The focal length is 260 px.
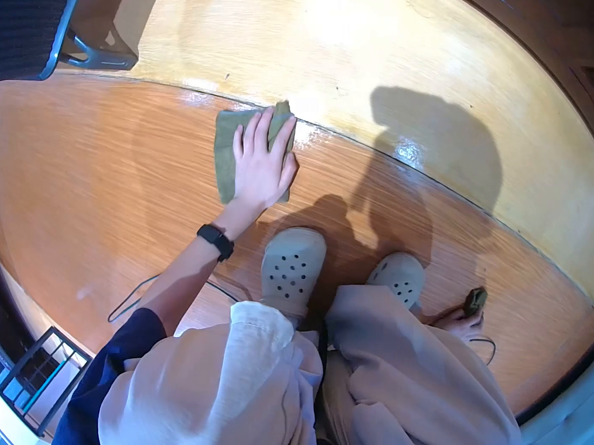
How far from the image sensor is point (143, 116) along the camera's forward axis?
40.1 centimetres

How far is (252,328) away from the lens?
0.150 metres

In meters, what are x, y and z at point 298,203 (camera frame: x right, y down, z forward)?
(0.002, -0.032, 0.434)

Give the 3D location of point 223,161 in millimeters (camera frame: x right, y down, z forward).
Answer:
(-119, -100, 408)

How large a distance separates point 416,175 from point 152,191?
481 millimetres

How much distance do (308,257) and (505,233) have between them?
40.4 centimetres

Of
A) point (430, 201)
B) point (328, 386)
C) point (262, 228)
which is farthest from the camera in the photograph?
point (262, 228)

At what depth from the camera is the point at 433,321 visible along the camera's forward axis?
48.9 centimetres

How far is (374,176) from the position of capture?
0.397m

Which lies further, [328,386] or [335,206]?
[335,206]

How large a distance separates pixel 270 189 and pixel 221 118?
0.139 m

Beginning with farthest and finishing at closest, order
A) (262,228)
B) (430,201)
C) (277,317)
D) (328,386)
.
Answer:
(262,228)
(430,201)
(328,386)
(277,317)

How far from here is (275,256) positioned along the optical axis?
16.94 inches

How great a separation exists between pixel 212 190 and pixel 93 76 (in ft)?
1.313

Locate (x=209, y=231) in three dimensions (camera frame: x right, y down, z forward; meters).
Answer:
(-0.125, 0.012, 0.363)

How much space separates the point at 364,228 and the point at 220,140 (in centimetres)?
27.7

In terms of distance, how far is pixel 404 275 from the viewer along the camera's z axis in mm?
408

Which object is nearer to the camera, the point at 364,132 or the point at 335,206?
the point at 364,132

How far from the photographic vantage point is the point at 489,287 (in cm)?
45.2

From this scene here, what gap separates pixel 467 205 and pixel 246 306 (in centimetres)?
41.4

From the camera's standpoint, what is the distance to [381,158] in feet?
1.259

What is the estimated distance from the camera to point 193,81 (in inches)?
14.43

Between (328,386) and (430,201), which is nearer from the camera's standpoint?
(328,386)
